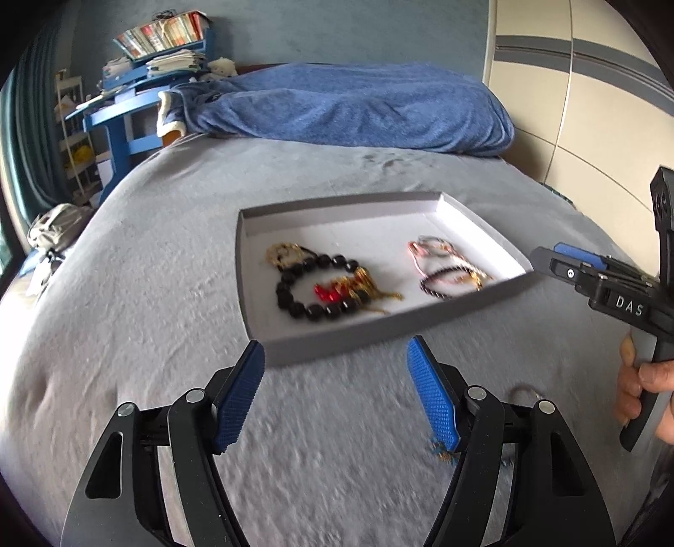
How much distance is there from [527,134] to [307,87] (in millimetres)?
1369

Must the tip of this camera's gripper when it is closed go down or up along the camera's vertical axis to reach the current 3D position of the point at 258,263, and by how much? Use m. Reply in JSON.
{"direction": "up", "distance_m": 0.051}

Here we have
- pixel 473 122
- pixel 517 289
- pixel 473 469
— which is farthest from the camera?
pixel 473 122

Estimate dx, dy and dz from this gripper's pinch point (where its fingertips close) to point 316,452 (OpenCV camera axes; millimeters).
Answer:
(-12, 70, 0)

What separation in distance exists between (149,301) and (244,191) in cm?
26.6

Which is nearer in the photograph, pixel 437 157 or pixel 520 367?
pixel 520 367

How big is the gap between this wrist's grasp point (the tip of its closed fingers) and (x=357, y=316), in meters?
0.084

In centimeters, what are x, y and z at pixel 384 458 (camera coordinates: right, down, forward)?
(2.9, 10.9, 12.8)

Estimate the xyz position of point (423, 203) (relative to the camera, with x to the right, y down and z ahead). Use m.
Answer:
(0.128, -0.110, 0.359)

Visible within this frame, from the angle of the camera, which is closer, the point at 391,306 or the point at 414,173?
the point at 391,306

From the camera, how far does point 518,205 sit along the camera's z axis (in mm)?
489

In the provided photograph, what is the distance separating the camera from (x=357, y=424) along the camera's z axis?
0.480ft

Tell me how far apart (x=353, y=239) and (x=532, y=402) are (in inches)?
10.06

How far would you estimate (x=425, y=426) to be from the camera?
14.4cm

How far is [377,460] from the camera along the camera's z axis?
12.8 centimetres

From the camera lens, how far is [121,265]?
0.772ft

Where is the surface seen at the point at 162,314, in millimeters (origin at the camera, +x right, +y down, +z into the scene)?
(-160, 33, 197)

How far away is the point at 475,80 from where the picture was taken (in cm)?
79.0

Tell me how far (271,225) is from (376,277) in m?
0.142

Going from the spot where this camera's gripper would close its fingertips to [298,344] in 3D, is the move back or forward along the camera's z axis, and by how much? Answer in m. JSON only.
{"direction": "forward", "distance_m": 0.027}

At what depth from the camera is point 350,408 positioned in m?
0.154

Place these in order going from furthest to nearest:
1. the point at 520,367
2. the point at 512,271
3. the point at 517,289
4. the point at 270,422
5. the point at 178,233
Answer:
the point at 178,233 → the point at 512,271 → the point at 517,289 → the point at 520,367 → the point at 270,422

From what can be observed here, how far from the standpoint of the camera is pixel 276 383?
165 millimetres

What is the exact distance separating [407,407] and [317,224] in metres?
0.238

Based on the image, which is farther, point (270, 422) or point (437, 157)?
point (437, 157)

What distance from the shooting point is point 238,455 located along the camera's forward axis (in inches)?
4.83

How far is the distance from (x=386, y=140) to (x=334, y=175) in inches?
18.47
